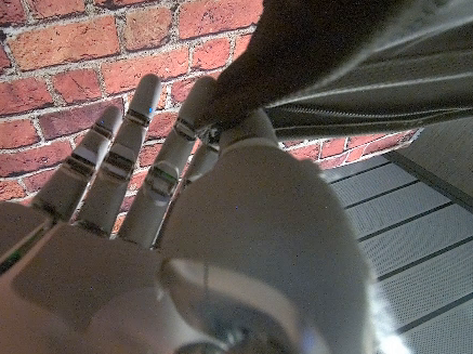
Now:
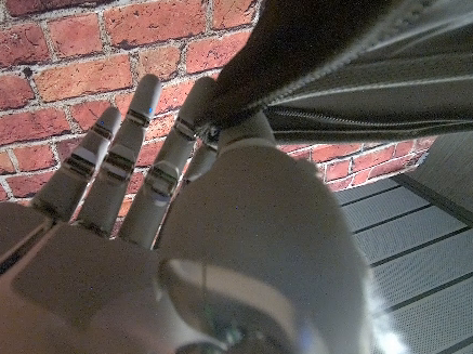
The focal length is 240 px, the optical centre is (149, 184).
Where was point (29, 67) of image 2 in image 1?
[2, 30]
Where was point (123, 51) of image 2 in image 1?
[109, 11]
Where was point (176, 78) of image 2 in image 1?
[168, 44]
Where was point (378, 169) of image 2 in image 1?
[373, 145]
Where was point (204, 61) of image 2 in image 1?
[198, 25]
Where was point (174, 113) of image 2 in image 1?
[166, 87]
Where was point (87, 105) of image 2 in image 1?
[70, 74]
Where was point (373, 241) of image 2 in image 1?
[365, 216]
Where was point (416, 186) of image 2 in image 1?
[405, 163]
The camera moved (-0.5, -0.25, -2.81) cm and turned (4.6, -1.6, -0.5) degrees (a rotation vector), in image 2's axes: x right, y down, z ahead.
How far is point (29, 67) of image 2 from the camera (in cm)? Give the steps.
Same point in image 1: (2, 30)
Lens distortion: small, but non-square pixels can throw off triangulation
Depth: about 44.4 cm
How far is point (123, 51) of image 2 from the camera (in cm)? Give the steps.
Same point in image 1: (109, 11)
Lens distortion: small, but non-square pixels can throw off triangulation
Depth: about 45.7 cm
